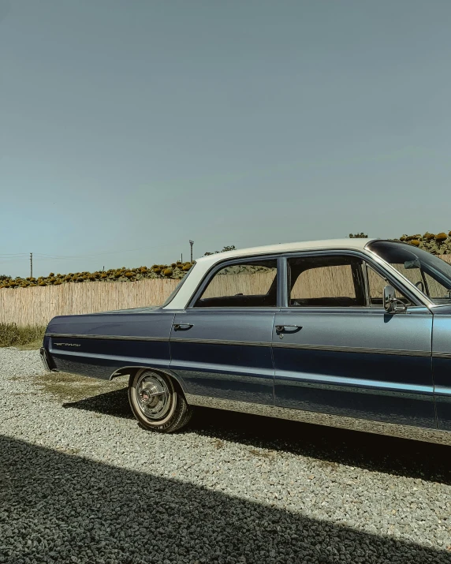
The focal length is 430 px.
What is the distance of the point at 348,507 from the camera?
2.90 m

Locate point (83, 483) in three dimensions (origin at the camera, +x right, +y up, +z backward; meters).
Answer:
(-1.09, -1.56, -3.35)

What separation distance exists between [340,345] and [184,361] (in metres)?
1.51

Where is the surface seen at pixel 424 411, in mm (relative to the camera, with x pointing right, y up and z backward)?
(1341, -871, -2924)

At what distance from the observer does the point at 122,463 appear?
3752 mm

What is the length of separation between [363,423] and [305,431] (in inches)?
53.1

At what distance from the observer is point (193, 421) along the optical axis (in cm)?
484

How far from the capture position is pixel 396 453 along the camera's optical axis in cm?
379

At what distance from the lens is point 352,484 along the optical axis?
10.6ft

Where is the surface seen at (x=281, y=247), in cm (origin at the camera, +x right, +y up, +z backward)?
(49, 31, -382)

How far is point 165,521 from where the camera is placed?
2791mm

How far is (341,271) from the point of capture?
3797mm

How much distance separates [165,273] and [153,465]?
13503 mm

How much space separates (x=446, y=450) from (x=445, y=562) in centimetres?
172

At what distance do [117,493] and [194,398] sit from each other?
3.63ft

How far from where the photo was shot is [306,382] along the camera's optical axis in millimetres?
3367

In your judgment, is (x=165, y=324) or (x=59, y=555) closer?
(x=59, y=555)

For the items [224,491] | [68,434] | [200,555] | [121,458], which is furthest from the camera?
[68,434]

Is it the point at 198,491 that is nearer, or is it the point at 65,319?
the point at 198,491

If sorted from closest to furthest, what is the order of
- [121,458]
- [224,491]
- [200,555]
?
[200,555]
[224,491]
[121,458]

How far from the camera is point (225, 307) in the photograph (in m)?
4.02

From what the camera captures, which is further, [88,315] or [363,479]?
[88,315]

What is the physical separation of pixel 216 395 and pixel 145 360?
2.79ft
